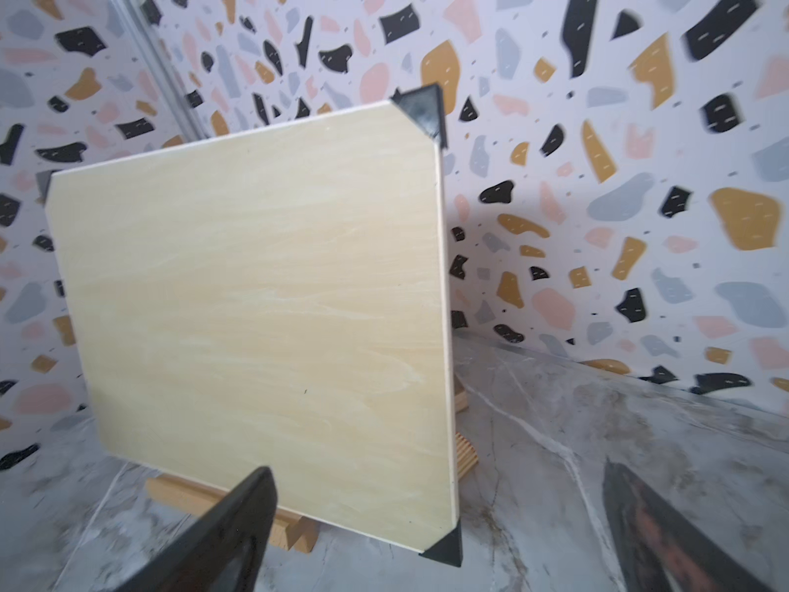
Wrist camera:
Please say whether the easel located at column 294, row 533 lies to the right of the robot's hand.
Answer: no
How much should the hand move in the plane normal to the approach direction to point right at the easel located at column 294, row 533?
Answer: left: 12.8 cm, down: 21.4 cm
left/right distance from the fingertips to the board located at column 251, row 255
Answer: left: 14.8 cm
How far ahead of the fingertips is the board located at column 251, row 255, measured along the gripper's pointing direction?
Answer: approx. 17.8 cm
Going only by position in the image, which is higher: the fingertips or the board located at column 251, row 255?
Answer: the board located at column 251, row 255
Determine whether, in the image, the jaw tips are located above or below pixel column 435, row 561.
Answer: above
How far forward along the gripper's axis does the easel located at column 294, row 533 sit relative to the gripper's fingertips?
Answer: approx. 10.8 cm
